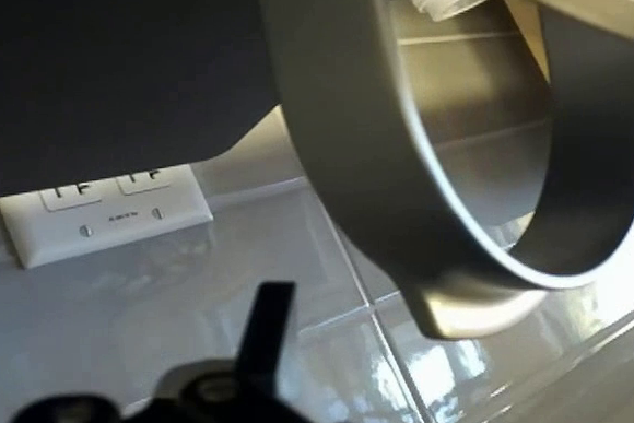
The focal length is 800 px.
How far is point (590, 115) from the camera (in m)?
0.220
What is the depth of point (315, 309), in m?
0.530
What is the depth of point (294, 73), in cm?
16.0
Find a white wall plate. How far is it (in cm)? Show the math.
Pixel: (78, 219)
Edges: (9, 234), (199, 186)
Size in the image = sqrt((199 - 9)^2 + (234 - 186)^2) = 196 px
Real size: about 11.5 cm
Depth = focal length * real size / size in the image = 800 * 11.5 / 196 = 46.9 cm
